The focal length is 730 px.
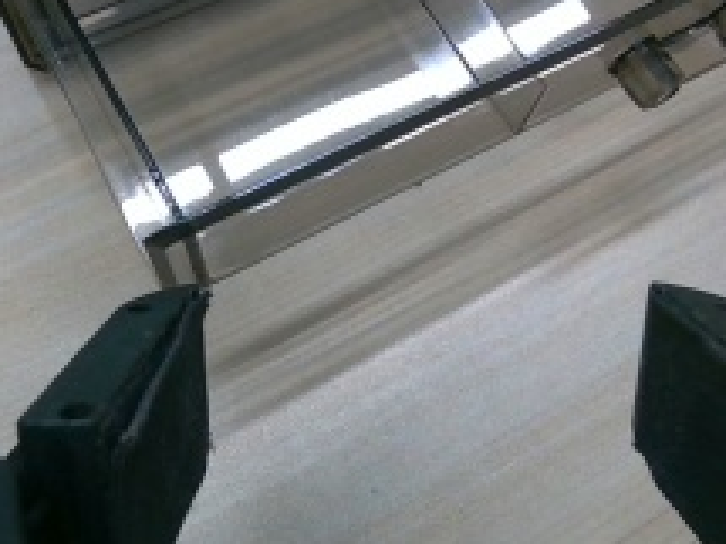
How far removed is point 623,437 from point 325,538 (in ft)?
0.210

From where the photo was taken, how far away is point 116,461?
0.218 ft

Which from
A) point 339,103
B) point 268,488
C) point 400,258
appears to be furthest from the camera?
point 339,103

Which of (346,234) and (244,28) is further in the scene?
(244,28)

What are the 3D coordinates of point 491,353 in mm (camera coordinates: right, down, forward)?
(28, 17, 158)

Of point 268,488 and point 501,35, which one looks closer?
point 268,488

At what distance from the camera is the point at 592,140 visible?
186mm

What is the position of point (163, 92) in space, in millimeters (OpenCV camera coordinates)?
(-51, -46, 187)

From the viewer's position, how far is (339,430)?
148 mm

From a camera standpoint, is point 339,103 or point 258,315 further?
point 339,103

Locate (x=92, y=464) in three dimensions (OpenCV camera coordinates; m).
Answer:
(-0.024, 0.017, 0.065)

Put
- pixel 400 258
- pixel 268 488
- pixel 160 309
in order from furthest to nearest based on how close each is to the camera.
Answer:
pixel 400 258 > pixel 268 488 > pixel 160 309

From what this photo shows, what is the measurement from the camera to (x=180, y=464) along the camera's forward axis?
85 millimetres

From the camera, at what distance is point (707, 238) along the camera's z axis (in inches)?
6.84

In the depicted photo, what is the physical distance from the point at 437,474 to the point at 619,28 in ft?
0.308

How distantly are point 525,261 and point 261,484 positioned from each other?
0.251 feet

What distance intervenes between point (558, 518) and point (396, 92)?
0.110m

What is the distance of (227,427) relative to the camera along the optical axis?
0.483ft

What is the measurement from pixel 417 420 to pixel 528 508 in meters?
0.028

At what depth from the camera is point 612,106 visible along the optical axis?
0.626 ft

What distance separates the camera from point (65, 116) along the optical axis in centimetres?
18.4

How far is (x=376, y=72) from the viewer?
193 mm
